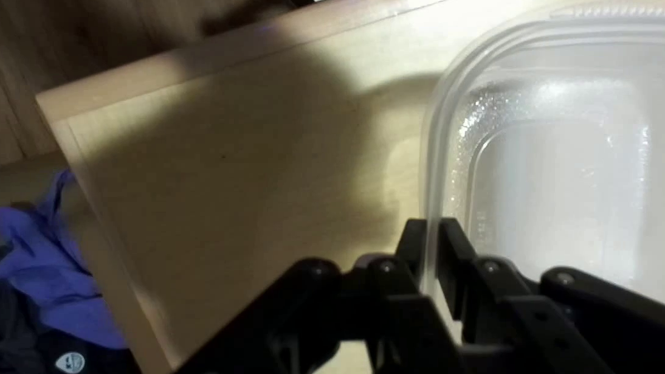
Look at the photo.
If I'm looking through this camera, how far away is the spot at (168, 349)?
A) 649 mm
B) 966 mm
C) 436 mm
C
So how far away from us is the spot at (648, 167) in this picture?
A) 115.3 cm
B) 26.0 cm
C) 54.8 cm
B
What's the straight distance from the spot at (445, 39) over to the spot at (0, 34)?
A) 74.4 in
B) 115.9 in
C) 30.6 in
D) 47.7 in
D
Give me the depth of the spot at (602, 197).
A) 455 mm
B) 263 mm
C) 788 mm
B
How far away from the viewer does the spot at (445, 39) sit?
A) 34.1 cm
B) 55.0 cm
A
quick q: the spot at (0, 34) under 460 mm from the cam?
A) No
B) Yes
A
